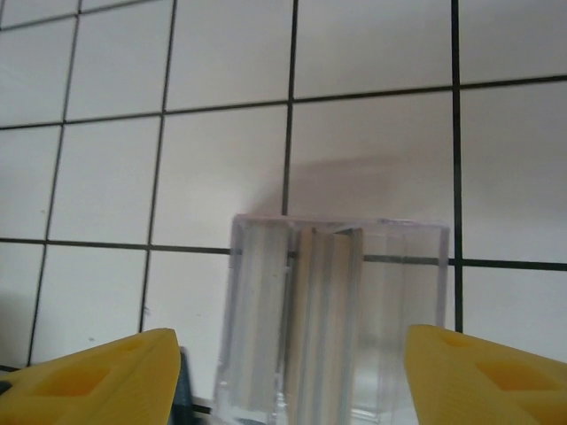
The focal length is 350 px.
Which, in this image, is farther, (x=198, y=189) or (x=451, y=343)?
(x=198, y=189)

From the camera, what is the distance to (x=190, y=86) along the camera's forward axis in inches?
10.06

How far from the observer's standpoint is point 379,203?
0.204m

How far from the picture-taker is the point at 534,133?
18.5 centimetres

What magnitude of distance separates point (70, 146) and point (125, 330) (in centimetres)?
15.6

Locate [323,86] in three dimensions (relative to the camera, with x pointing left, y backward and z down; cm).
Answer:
(-2.6, -22.4, -8.4)

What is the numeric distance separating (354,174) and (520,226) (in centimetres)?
9.1

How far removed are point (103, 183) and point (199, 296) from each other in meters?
0.120

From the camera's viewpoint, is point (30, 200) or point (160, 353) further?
point (30, 200)

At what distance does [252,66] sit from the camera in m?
0.242

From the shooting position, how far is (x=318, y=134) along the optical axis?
22.1 cm

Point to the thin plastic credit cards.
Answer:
[330, 310]

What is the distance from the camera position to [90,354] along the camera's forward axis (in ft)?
0.245

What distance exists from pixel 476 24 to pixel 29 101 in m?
0.352

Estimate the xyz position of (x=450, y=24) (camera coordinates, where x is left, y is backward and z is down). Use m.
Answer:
(-0.099, -0.205, -0.114)

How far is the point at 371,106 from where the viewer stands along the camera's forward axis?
0.213m

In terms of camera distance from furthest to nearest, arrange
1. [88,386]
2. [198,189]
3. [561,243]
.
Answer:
1. [198,189]
2. [561,243]
3. [88,386]

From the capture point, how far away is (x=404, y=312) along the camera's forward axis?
192mm
